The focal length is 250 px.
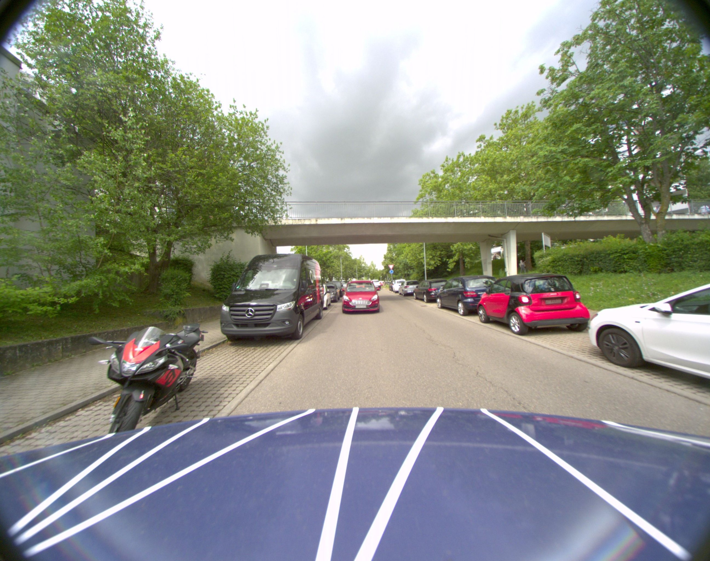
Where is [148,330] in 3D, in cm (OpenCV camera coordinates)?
(-646, 145, 774)

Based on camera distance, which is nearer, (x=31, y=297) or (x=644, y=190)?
(x=31, y=297)

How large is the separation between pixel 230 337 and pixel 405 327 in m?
5.68

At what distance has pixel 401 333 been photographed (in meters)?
7.95

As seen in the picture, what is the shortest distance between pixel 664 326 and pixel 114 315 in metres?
13.0

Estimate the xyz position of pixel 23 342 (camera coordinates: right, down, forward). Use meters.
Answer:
(-6.76, 1.20, 5.06)

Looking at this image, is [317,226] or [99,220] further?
[317,226]

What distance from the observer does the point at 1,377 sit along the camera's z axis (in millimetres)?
4323

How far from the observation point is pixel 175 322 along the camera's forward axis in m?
8.53

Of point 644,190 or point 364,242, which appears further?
point 364,242

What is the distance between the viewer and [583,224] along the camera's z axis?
1921 cm

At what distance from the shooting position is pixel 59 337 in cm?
568

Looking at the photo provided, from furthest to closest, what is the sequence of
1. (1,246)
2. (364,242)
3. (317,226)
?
(364,242) > (317,226) > (1,246)

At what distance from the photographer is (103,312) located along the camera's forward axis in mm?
8162

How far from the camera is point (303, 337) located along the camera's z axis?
7.46 metres

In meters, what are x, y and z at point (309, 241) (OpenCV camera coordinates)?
(-3.81, -3.36, 20.19)

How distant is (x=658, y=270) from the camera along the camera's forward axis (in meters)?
8.89

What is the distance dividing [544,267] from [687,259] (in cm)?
587

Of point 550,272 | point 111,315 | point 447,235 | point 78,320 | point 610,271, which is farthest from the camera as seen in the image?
point 447,235

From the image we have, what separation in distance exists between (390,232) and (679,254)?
13100 millimetres

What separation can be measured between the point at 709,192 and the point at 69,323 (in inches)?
3742

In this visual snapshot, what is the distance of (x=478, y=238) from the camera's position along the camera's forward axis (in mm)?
21659

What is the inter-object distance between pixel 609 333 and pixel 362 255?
73.2 metres
